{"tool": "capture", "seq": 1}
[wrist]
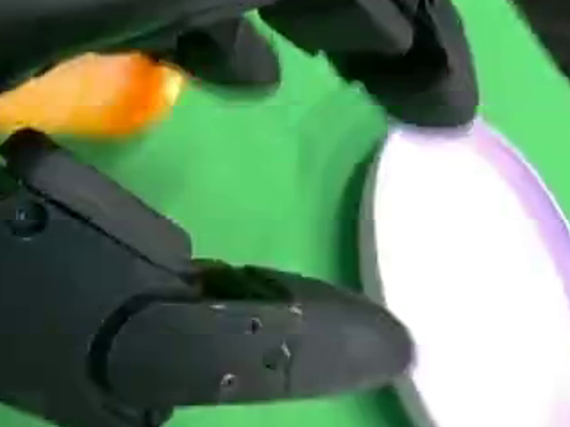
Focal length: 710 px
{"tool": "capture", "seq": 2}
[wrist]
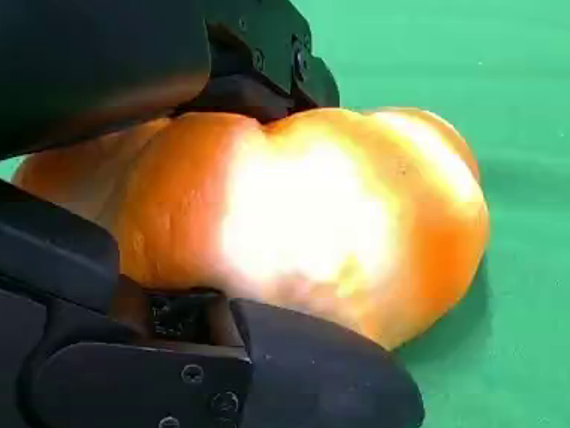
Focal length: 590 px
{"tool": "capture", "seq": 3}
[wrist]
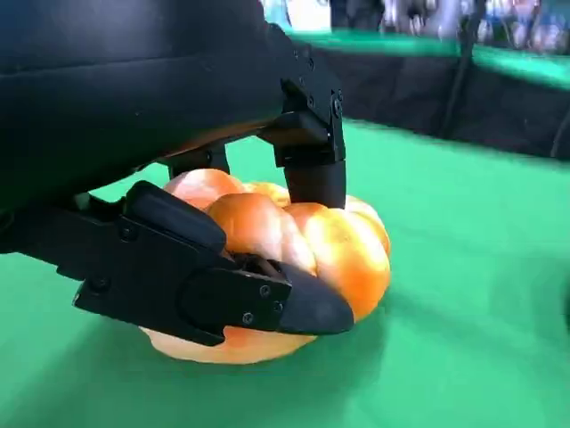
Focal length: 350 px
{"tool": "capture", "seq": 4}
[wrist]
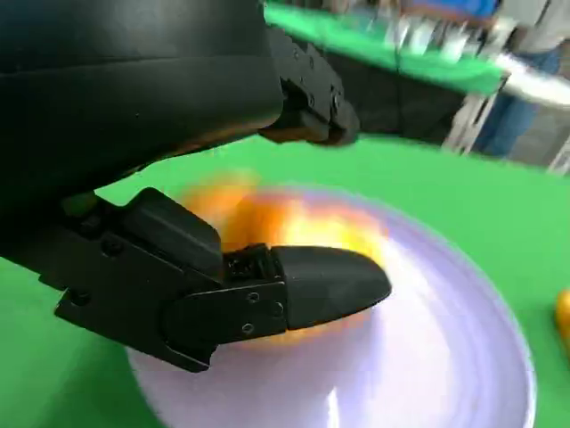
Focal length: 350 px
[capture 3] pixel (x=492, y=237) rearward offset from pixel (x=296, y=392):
0.116 metres
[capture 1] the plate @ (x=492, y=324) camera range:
0.361 metres
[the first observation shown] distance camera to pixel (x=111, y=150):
0.241 metres
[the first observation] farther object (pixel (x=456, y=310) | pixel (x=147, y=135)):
pixel (x=456, y=310)
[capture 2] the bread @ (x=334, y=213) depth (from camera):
0.113 metres
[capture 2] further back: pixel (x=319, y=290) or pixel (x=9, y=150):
pixel (x=319, y=290)
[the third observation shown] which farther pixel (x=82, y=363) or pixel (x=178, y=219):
pixel (x=82, y=363)
